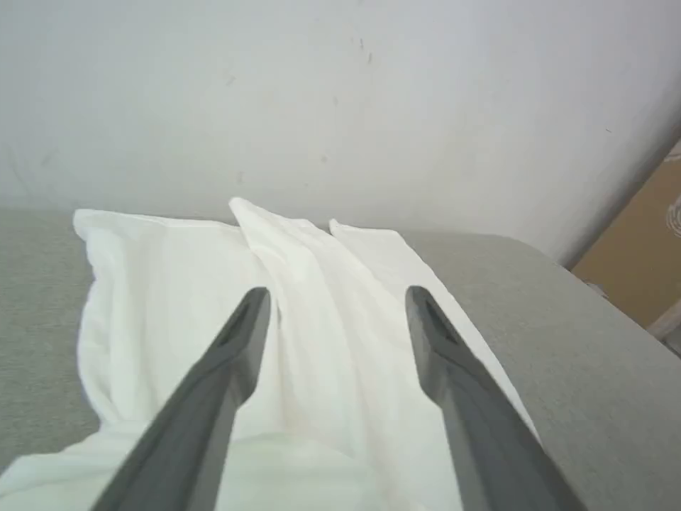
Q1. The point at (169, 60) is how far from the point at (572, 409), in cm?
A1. 54.0 cm

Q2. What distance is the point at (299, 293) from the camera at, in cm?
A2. 30.5 cm

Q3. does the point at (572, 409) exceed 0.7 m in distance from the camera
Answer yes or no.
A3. No

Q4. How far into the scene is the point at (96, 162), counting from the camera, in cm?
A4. 44.7 cm

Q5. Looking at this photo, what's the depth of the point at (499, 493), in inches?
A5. 2.1 in

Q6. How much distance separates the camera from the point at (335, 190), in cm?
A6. 59.4 cm

